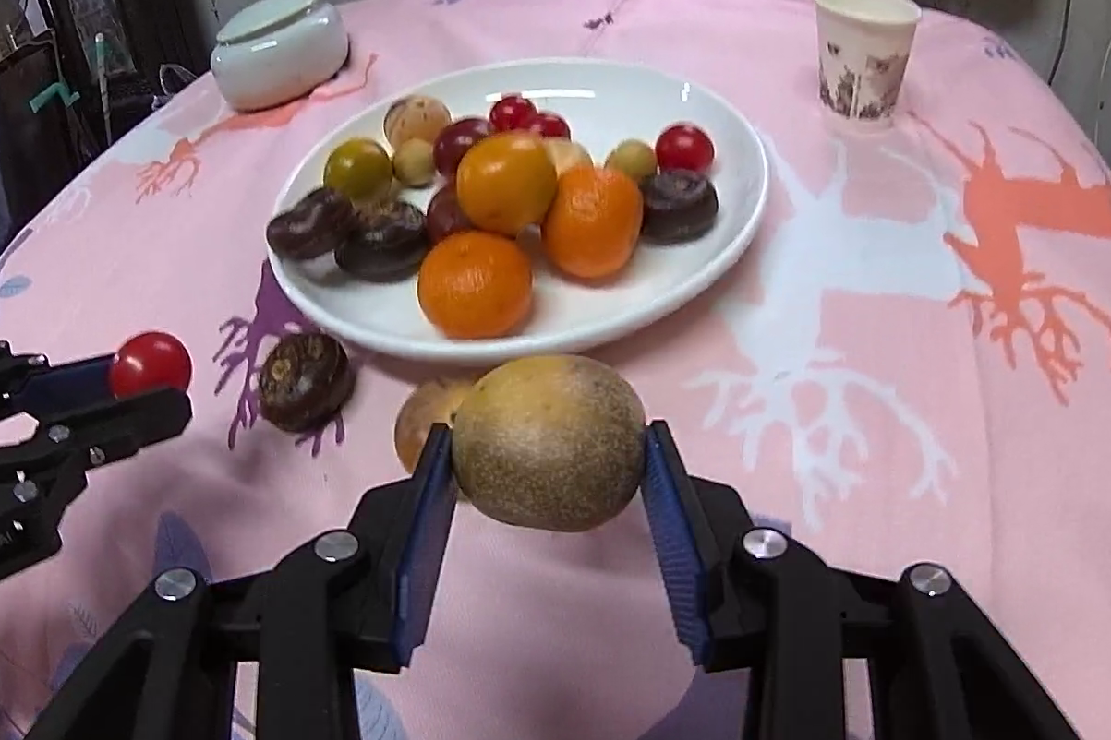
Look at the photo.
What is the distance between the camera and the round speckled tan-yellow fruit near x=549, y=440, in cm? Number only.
10.4
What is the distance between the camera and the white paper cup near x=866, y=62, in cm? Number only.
28.4
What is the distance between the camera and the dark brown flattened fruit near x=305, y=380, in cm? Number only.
20.6
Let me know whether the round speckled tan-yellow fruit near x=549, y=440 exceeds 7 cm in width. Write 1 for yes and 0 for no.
0
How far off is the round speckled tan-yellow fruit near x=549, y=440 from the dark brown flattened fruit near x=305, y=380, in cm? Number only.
14.1
